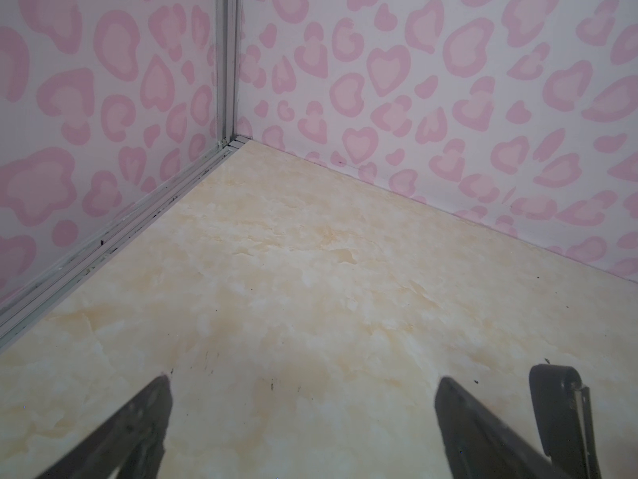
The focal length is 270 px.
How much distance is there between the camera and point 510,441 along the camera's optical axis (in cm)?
6.7

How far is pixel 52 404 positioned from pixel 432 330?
390 millimetres

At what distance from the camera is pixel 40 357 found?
0.220 m

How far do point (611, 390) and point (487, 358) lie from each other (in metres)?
0.163

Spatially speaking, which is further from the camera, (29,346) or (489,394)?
(489,394)

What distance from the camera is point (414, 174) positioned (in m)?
0.574

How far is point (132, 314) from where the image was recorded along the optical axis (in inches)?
10.50

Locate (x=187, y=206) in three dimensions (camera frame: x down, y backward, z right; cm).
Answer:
(-4.7, -39.3, -20.0)

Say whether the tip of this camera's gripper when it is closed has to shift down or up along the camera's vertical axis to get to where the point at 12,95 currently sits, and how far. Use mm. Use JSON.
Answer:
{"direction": "up", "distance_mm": 180}

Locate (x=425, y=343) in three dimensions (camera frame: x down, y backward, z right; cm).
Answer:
(11.8, -33.7, 12.9)

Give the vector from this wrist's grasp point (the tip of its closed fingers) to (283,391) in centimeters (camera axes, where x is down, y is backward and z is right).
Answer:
(8.7, -16.3, -2.7)

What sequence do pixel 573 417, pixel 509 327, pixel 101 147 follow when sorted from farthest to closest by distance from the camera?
pixel 509 327 → pixel 101 147 → pixel 573 417

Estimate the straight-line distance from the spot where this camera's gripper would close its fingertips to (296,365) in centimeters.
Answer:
19.8

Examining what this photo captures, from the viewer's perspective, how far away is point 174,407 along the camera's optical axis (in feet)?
0.736

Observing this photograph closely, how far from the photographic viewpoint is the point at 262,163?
0.525m

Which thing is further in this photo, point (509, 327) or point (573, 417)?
point (509, 327)

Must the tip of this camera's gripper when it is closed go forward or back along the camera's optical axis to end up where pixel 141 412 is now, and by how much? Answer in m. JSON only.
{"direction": "back", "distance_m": 0.019}

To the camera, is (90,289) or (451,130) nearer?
(90,289)

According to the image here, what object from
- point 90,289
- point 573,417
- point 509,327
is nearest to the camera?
point 573,417

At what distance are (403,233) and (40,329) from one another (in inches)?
19.11

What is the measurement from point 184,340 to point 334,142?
1.501 ft

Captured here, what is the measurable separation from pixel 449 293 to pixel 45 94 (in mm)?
544

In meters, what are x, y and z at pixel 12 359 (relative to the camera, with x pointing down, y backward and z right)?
(0.098, -0.214, -0.266)

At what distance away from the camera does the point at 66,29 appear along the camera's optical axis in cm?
26.1

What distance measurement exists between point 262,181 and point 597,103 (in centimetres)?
54.6

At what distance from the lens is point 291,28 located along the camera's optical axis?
479mm

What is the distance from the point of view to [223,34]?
1.575 feet
